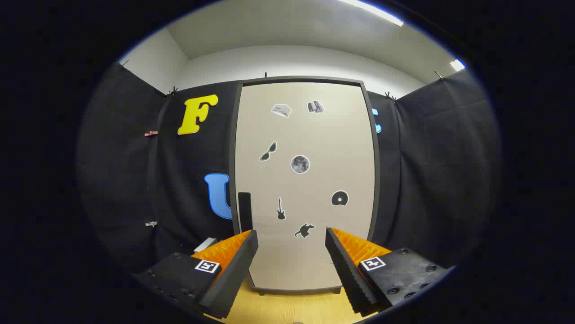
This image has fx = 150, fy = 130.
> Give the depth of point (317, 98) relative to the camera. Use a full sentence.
The distance from the camera to point (317, 98) comes out to 14.0 in.
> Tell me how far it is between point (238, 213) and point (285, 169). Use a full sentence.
The 3D distance between point (238, 213) and point (285, 169) comes to 7.0 in.
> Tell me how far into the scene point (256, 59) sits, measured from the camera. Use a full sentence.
Point (256, 59) is at a depth of 38.8 in.
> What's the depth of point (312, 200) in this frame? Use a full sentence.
From the lens, point (312, 200) is about 13.2 in away.
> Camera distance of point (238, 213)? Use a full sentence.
The estimated depth of point (238, 213) from the camera is 13.5 in.
